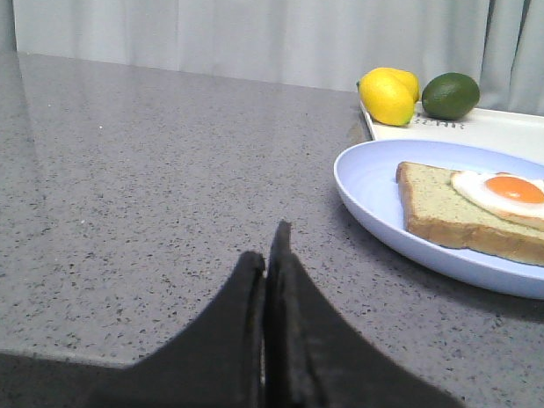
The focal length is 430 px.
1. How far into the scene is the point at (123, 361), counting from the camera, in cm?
19.1
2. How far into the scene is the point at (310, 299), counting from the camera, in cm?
8.8
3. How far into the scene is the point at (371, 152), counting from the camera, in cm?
39.8
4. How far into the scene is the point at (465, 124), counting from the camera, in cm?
61.0
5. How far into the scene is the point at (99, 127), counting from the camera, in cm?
46.0
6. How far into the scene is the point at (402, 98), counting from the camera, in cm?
53.9
